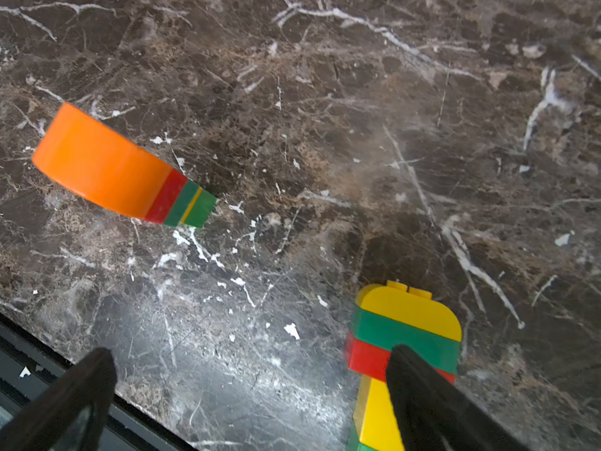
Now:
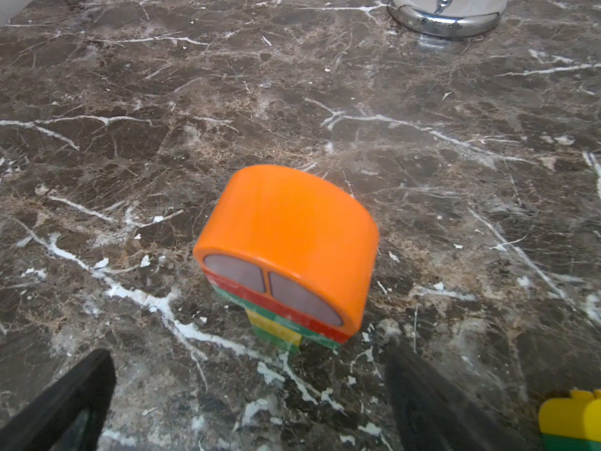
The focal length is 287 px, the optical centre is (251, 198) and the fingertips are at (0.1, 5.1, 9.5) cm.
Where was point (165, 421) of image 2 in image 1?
[112, 257]
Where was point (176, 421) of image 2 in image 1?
[118, 258]
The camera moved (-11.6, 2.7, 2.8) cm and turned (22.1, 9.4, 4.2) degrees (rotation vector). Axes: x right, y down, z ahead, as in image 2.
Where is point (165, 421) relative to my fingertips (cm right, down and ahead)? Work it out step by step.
Match in image 1: (112, 257)
Lens distortion: small
Without the rotation = (112, 257) rotated by (-22.1, -9.4, -4.2) degrees = (22, 422)
Shift in x = 22 − 165 = -143 px
Pixels from centre = 22 − 251 = -229 px
Depth = (focal length × move right − pixels from centre × move ahead) / shift = (287 × (-11.6) − (-229) × 2.8) / (-143) = (-3329.2 − (-641.2)) / (-143) = -2688 / (-143) = 18.8 cm
Right of the camera ≈ -5.6 cm
Down from the camera ≈ 13.6 cm
Offset = (right, down, depth) − fingertips = (-5.6, 13.6, 18.8) − (0.1, 5.1, 9.5) = (-5.7, 8.5, 9.3) cm
Is that point where the fingertips would close? no
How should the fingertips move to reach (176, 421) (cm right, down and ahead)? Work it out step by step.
Match in image 1: (118, 258)
Lens distortion: small
Without the rotation = (118, 258) rotated by (-22.1, -9.4, -4.2) degrees = (31, 423)
Shift in x = 31 − 176 = -145 px
Pixels from centre = 31 − 251 = -220 px
Depth = (focal length × move right − pixels from centre × move ahead) / shift = (287 × (-11.6) − (-220) × 2.8) / (-145) = (-3329.2 − (-616)) / (-145) = -2713.2 / (-145) = 18.7 cm
Right of the camera ≈ -4.9 cm
Down from the camera ≈ 13.6 cm
Offset = (right, down, depth) − fingertips = (-4.9, 13.6, 18.7) − (0.1, 5.1, 9.5) = (-5.0, 8.5, 9.2) cm
Is that point where the fingertips would close? no
